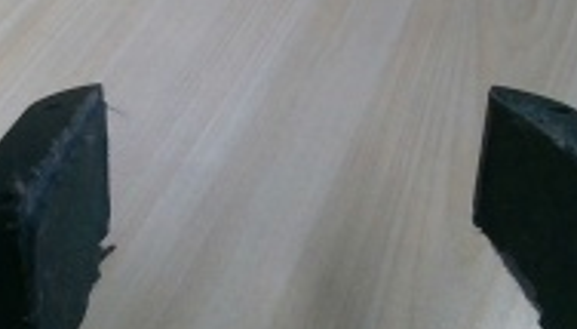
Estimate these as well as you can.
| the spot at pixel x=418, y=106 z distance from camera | 20.7 centimeters. |
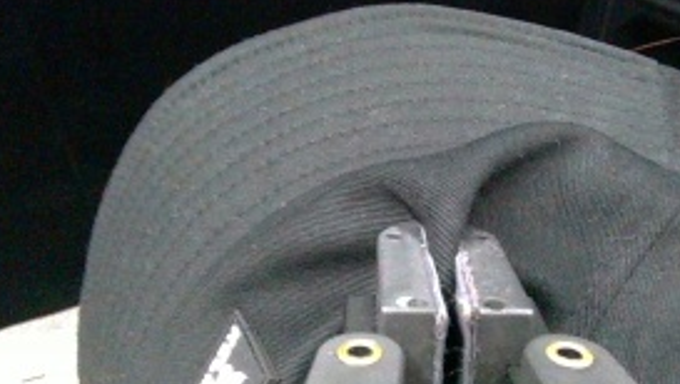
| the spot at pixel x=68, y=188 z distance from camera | 105.7 centimeters. |
